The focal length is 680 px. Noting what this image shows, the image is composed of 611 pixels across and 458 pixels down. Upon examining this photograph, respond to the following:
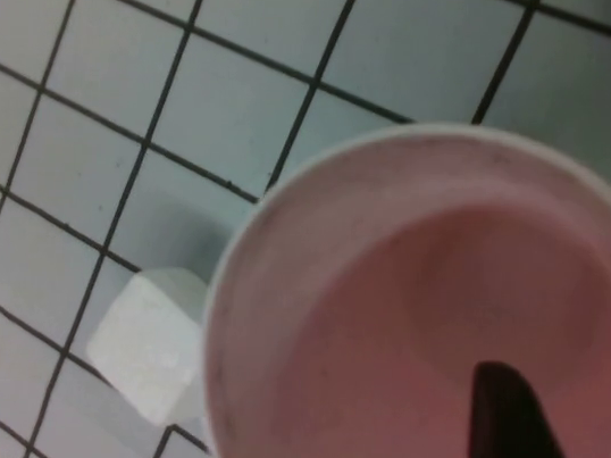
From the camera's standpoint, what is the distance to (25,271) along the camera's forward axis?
10.22 inches

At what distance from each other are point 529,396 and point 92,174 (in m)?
0.189

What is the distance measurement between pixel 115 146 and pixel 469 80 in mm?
124

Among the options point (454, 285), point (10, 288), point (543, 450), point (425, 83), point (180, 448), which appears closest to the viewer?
point (543, 450)

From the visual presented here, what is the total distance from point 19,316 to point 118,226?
0.181 feet

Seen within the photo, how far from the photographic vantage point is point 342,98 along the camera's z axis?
8.43 inches

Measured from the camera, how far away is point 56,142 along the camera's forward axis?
254mm

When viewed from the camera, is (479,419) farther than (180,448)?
No

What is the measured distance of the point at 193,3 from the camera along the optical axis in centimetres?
23.3

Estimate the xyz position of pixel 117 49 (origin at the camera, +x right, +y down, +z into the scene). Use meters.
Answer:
(-0.066, -0.064, 0.244)

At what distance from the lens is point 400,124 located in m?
0.208

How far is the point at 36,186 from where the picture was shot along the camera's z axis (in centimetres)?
25.7

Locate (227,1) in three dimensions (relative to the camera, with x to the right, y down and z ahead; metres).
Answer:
(-0.026, -0.075, 0.228)

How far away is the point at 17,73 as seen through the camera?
26.3cm

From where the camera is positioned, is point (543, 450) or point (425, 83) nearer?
point (543, 450)

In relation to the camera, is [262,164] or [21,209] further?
[21,209]

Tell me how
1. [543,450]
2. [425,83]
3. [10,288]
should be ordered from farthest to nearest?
1. [10,288]
2. [425,83]
3. [543,450]

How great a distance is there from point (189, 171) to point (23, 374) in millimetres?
103

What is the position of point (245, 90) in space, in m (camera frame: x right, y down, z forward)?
(-0.020, -0.046, 0.225)

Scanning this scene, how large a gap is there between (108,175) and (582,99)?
15.7cm

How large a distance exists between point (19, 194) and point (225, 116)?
3.56 inches

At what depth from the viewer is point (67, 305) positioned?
0.252 metres

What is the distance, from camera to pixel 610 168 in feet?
0.603
